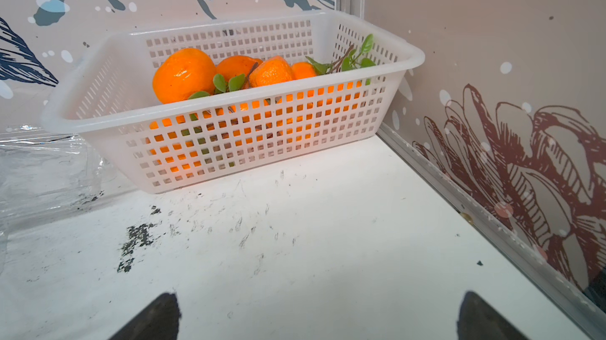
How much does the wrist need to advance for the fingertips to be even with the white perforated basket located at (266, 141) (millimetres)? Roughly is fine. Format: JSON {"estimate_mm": 200}
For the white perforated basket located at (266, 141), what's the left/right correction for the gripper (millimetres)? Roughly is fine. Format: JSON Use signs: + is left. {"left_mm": 55}
